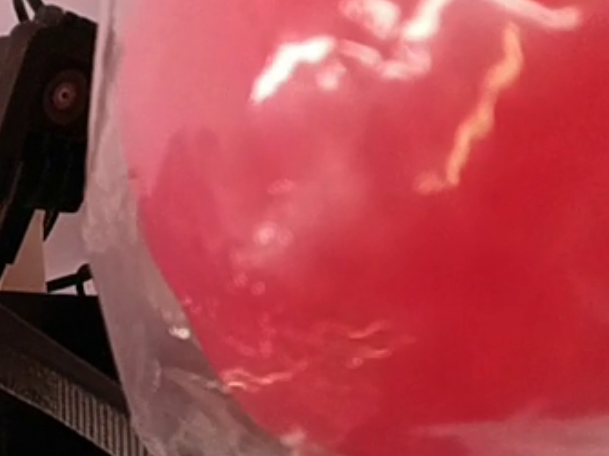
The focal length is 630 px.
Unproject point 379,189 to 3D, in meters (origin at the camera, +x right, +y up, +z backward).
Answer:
(0.007, 0.004, -0.063)

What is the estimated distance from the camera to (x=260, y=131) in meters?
0.070

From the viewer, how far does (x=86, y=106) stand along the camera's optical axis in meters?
0.164

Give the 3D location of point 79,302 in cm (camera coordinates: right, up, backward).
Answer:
(-6.3, -2.0, -16.6)

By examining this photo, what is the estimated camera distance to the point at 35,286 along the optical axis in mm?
178

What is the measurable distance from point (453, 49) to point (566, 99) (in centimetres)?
1.2

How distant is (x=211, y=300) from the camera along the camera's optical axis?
0.253ft

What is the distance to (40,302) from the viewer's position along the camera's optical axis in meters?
0.155

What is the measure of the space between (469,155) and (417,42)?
1.2 centimetres

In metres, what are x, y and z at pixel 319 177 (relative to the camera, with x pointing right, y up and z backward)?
(0.002, 0.005, -0.066)

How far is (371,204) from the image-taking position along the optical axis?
6.4cm

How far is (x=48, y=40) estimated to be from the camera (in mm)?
148

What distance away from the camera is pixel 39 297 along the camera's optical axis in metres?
0.155

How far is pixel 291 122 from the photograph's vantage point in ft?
0.220
